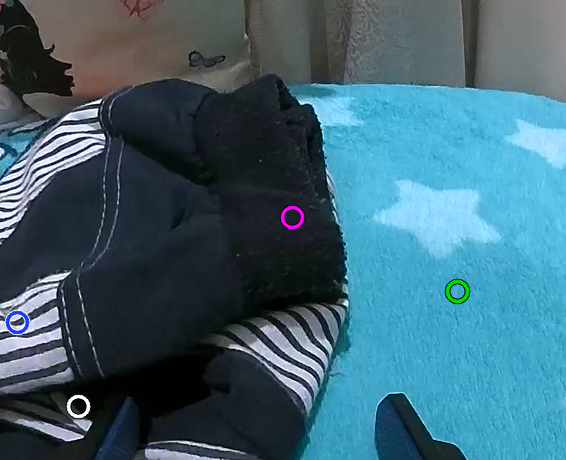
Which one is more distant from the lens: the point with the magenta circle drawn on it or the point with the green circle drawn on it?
The point with the green circle drawn on it.
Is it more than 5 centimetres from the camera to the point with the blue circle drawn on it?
Yes.
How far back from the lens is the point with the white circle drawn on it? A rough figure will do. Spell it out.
Eleven centimetres.
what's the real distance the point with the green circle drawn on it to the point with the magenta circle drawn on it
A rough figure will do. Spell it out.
Eight centimetres.
